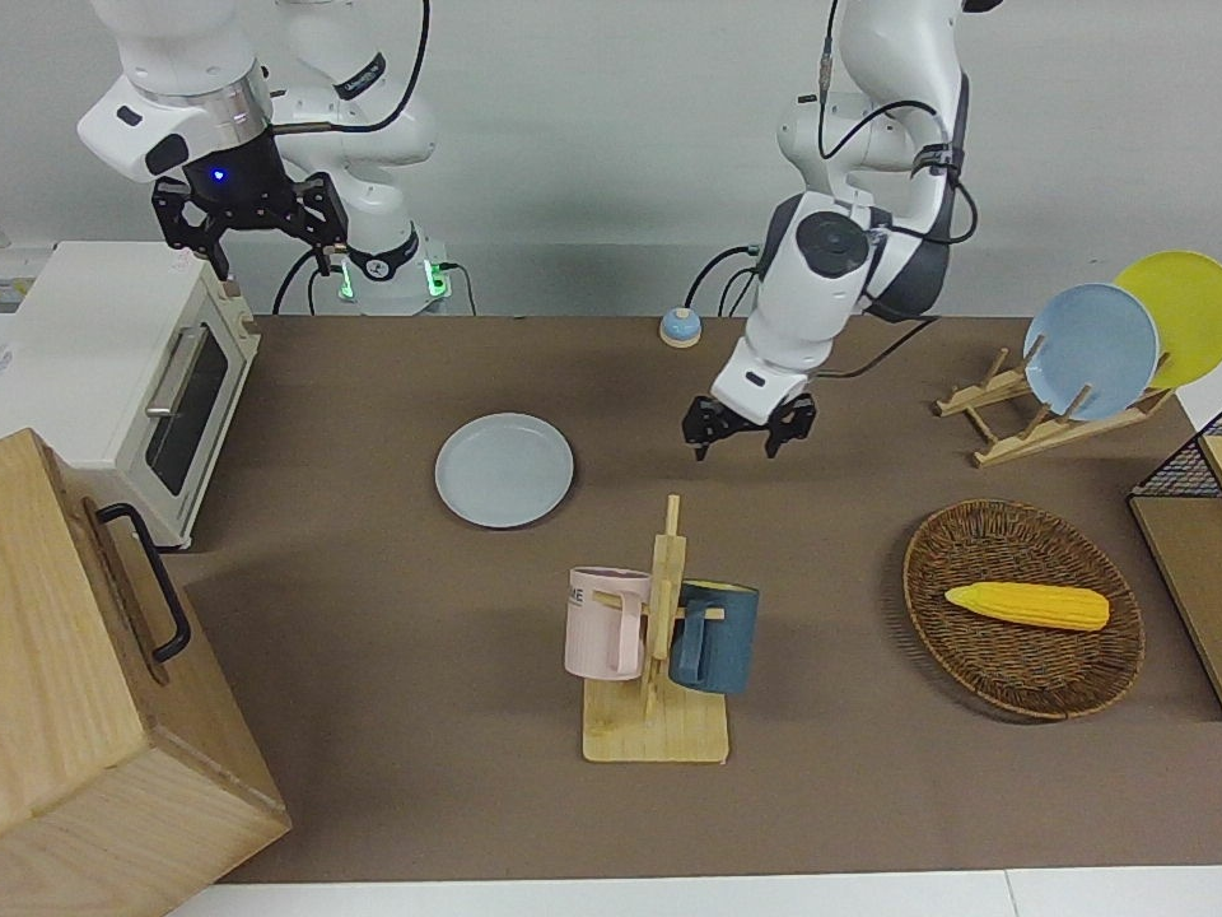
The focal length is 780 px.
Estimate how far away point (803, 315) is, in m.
0.717
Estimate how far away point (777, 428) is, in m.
0.912
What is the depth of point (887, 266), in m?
0.756
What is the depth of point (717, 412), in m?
0.888
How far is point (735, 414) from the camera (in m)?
0.888
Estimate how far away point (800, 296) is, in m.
0.704
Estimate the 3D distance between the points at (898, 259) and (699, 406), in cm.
25.9
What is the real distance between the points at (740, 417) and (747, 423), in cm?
1.1
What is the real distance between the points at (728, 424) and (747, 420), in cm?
2.5
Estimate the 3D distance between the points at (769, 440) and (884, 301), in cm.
25.0
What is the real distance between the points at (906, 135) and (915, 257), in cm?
49.2
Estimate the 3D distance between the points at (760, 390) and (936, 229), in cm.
22.9
